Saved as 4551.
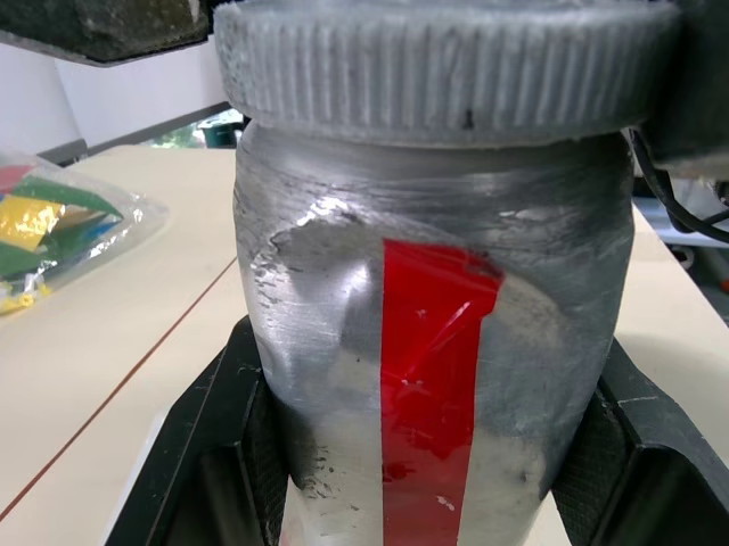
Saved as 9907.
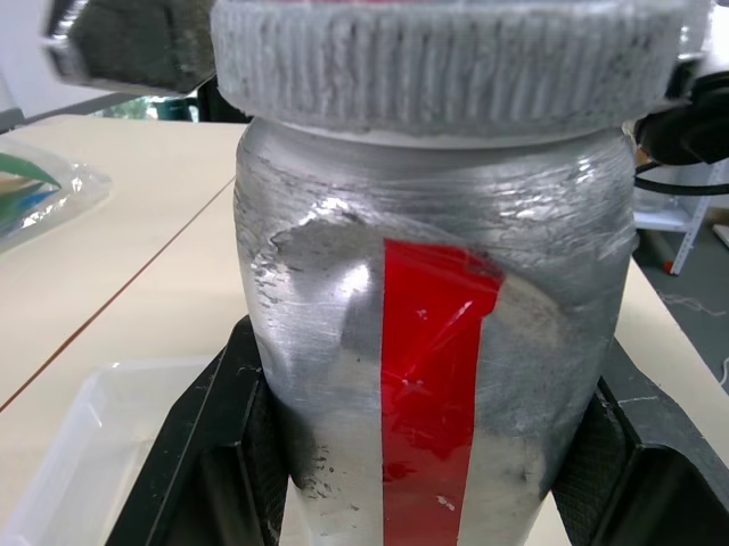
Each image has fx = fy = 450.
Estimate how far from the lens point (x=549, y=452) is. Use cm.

About 6.4cm from the camera.

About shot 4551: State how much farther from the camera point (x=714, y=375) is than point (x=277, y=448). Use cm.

17.9cm, approximately.

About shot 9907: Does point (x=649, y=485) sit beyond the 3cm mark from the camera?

Yes

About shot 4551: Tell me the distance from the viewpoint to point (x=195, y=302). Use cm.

About 33.2cm.

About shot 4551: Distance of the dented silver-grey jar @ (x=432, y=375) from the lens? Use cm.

I'd say 5.5cm.

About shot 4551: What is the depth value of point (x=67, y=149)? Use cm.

Roughly 69.3cm from the viewpoint.

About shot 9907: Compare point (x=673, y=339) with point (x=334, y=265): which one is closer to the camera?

I'd say point (x=334, y=265).

